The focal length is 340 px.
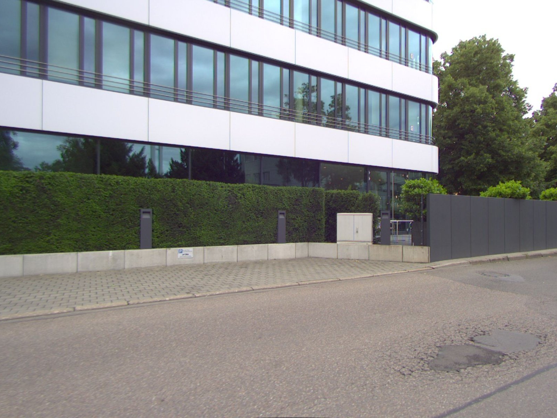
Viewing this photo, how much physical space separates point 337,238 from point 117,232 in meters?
6.29

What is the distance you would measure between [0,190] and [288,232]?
7229 mm

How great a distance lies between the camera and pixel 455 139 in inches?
1078

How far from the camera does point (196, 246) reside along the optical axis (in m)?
9.55

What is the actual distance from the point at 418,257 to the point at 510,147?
2018 cm

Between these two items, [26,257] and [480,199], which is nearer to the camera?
[26,257]

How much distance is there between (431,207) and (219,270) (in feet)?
20.8

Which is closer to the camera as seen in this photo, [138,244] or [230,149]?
[138,244]

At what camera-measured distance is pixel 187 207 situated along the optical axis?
9.47 meters

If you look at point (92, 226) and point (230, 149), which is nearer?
point (92, 226)

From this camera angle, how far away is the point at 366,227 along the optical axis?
416 inches

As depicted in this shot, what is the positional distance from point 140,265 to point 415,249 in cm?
755

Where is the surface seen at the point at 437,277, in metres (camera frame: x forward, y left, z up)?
(7.54, -3.58, -1.48)

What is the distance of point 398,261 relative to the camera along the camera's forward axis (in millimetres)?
9522

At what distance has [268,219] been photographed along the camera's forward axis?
1070 cm

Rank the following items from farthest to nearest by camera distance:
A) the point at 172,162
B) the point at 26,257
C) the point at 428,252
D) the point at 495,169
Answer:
the point at 172,162 → the point at 495,169 → the point at 428,252 → the point at 26,257

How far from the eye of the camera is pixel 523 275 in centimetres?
802

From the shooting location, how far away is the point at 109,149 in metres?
29.3

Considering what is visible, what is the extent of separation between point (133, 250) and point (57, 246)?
1.59 m

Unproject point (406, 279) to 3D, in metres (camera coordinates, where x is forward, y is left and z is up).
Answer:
(7.37, -2.82, -1.47)

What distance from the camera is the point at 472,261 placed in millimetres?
9848

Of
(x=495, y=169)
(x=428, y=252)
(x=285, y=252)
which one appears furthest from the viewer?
(x=495, y=169)

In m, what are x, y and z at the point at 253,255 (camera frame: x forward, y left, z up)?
(10.36, 0.73, -1.35)
